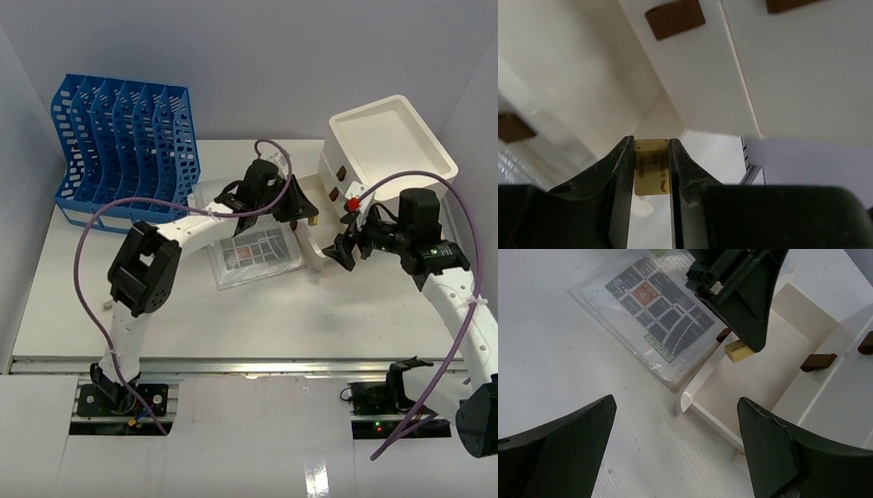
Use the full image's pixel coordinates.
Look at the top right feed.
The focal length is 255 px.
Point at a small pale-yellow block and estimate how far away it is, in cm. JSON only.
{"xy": [652, 175], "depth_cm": 14.6}
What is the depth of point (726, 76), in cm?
19.2
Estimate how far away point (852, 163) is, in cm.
52.5
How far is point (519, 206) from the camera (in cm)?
3.6
